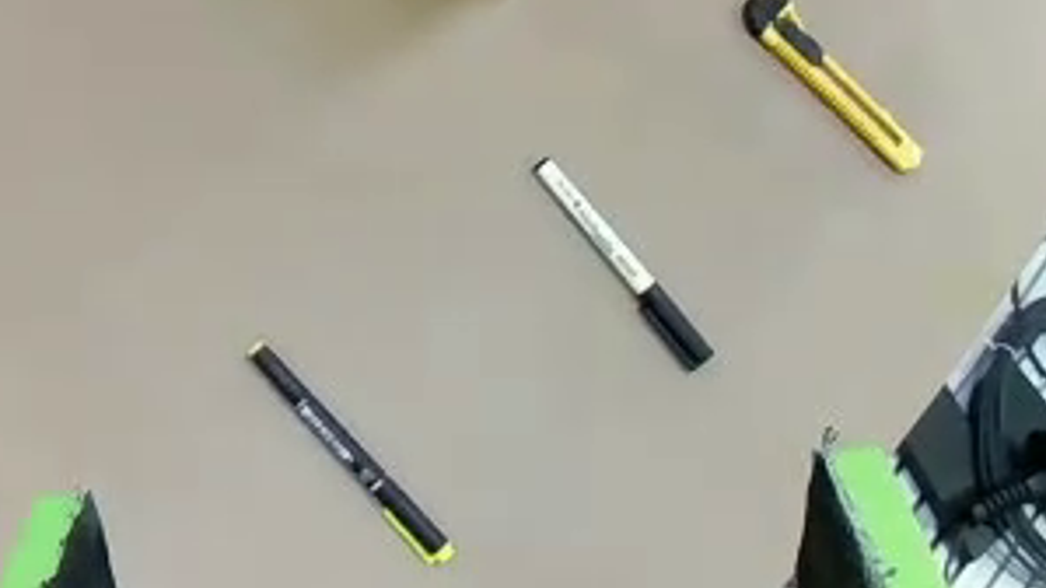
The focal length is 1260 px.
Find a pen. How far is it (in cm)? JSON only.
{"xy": [411, 519], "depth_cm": 57.5}
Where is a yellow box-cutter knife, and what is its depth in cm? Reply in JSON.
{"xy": [767, 19], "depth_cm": 74.2}
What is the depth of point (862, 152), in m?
0.740
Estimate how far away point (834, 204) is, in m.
0.719
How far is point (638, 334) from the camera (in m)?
0.652
